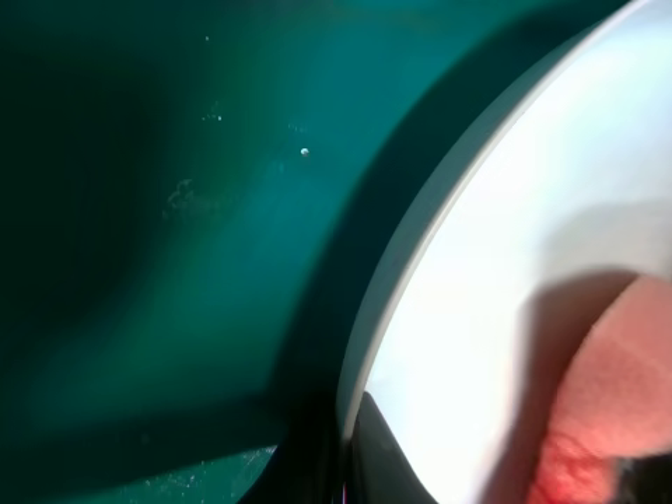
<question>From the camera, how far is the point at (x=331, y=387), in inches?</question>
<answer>The point at (x=331, y=387) sits about 3.8 inches away.</answer>
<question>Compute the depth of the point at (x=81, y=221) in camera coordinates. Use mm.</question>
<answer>It's about 67 millimeters away.</answer>
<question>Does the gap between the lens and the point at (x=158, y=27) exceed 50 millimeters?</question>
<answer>Yep.</answer>
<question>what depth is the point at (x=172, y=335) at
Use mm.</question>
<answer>About 78 millimeters.</answer>
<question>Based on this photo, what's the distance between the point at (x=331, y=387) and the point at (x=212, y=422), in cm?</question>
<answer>About 2.5 centimeters.</answer>
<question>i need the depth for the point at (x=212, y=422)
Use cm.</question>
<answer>Estimated at 8.6 centimeters.</answer>
